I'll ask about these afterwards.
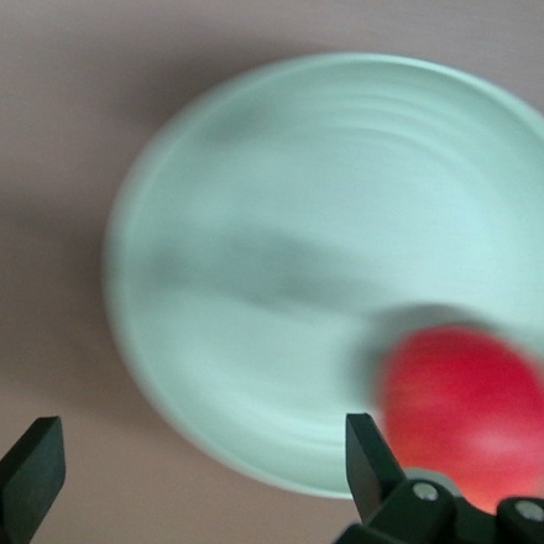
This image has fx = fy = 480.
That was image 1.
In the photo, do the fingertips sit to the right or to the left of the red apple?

Left

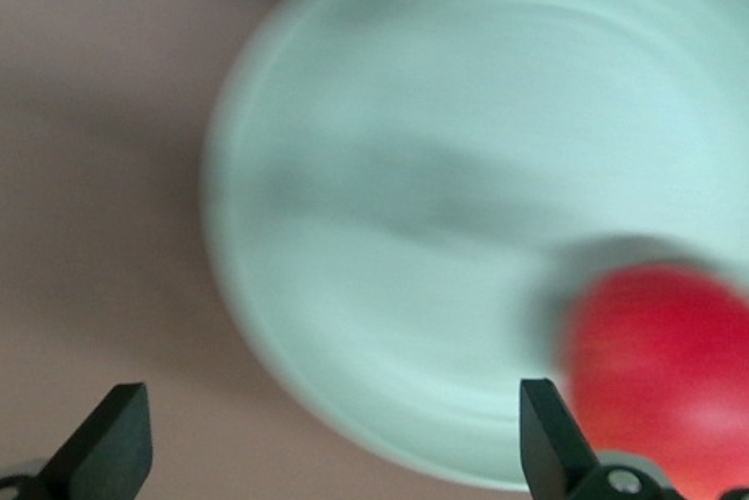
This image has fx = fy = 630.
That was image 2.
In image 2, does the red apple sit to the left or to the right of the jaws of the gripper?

Right

